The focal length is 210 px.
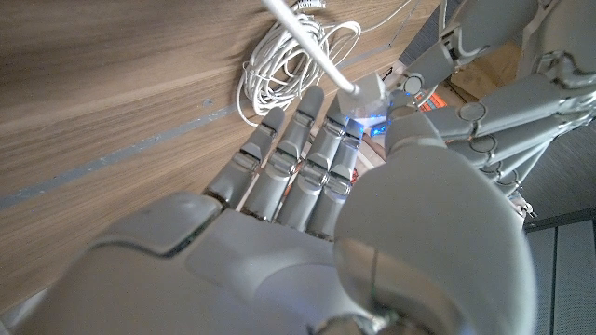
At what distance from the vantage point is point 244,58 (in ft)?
0.95

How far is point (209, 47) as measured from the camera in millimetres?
242

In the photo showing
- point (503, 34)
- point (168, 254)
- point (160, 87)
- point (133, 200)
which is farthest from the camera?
point (133, 200)

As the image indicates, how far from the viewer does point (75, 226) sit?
0.31 metres

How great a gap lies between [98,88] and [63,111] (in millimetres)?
34

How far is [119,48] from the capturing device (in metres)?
0.18

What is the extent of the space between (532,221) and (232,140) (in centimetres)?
239.0

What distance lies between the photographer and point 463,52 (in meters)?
0.14

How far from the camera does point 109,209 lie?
1.085ft

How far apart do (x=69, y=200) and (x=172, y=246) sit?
1.112ft

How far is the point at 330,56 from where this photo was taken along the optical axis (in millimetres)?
450

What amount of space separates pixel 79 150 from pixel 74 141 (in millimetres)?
13

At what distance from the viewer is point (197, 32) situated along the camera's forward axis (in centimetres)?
22.1

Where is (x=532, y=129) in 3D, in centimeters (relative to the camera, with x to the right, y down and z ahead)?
(13.6, -2.5, 12.2)

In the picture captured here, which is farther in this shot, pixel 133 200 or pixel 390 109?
pixel 133 200

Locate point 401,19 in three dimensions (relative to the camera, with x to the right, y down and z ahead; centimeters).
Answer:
(27.3, -39.3, 56.5)

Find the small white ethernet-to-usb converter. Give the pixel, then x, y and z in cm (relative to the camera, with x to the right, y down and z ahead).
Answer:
(368, 93), at (3.7, -4.2, 11.5)

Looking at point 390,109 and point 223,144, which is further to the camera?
point 223,144

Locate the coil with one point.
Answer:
[291, 63]
